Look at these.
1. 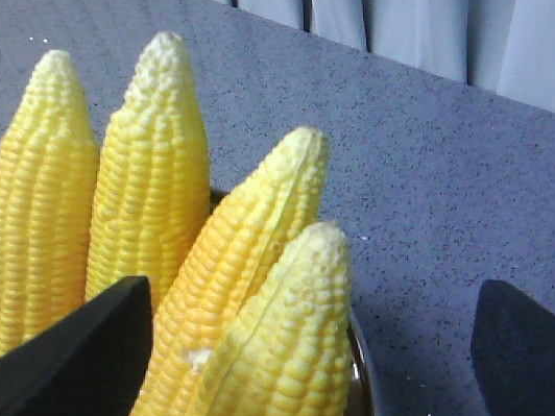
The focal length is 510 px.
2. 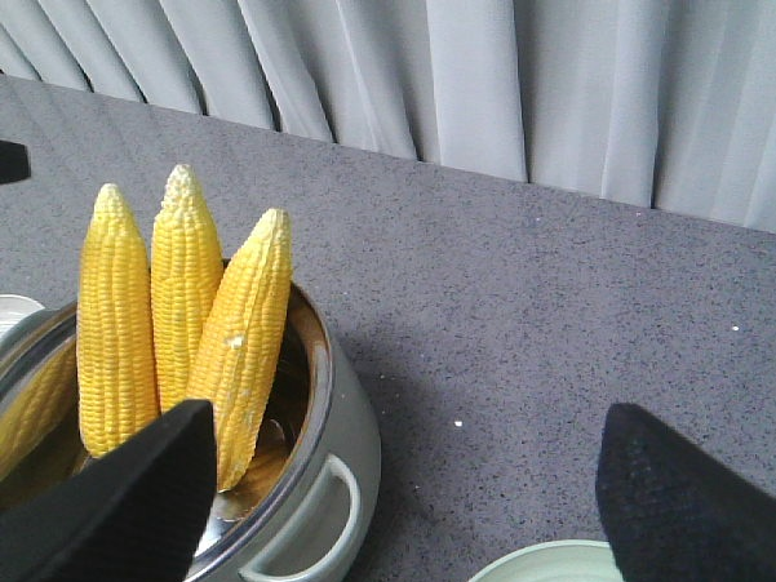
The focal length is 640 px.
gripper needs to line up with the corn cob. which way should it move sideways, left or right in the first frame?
left
